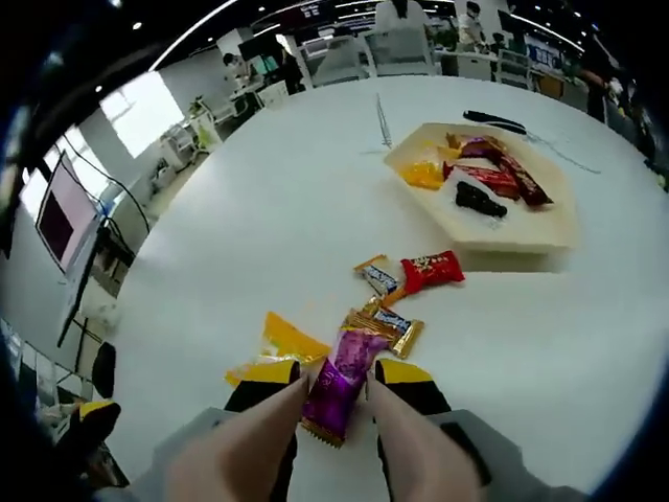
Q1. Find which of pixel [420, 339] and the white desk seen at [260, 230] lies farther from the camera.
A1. white desk seen at [260, 230]

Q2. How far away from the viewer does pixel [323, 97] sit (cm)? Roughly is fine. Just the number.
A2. 53

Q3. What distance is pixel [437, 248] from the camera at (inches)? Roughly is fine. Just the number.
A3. 7

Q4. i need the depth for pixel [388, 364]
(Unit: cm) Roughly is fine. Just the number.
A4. 10

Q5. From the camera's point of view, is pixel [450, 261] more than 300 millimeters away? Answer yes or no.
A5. no

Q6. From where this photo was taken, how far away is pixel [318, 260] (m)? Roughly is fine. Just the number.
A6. 0.19

